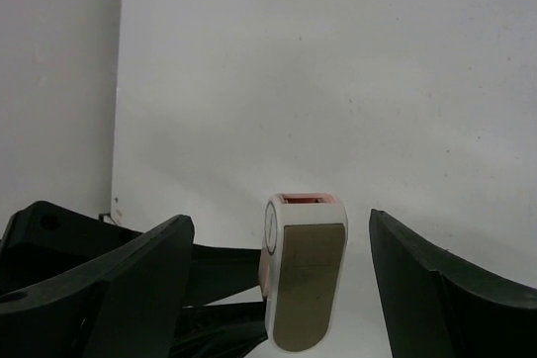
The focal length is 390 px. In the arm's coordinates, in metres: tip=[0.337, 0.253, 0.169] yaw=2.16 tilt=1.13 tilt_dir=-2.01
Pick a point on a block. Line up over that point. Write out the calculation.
Block: pixel (305, 276)
Spot straight below the gripper: (280, 220)
Offset right in the picture ≈ 0.008 m
Offset up in the picture ≈ -0.021 m
Picture right, in the arm's axes = (cos(yaw), sin(yaw)) = (cos(2.16), sin(2.16)) = (-0.556, 0.831)
Picture up, in the arm's axes = (-sin(yaw), cos(yaw)) = (-0.831, -0.556)
Move = offset right × picture right + offset up × picture up = 0.008 × (-0.556, 0.831) + (-0.021) × (-0.831, -0.556) = (0.013, 0.018) m
Target = tip + move = (0.337, 0.253) + (0.013, 0.018) = (0.350, 0.271) m
Length of the move = √(0.013² + 0.018²) = 0.022 m
Already lined up (within 0.02 m)? 0.022 ≥ 0.02, so no
